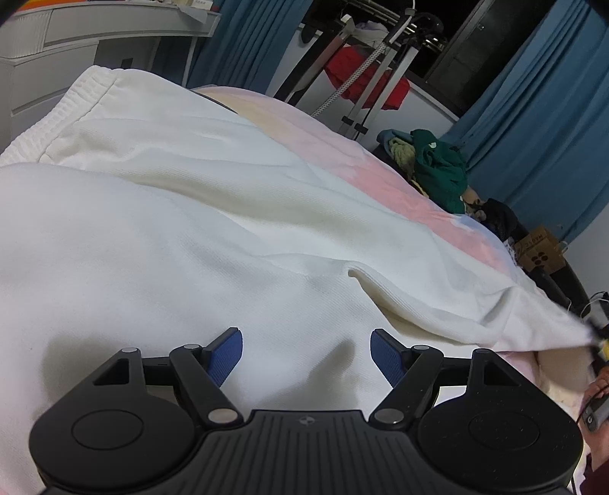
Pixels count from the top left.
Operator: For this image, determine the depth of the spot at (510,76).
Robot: I'd say 100.8 centimeters.
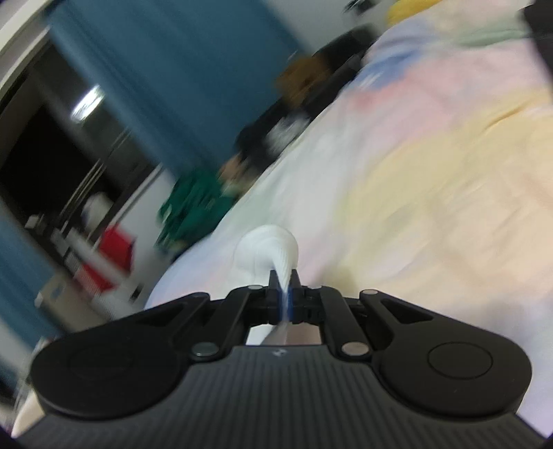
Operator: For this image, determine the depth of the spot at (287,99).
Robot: I'd say 147.6 centimeters.
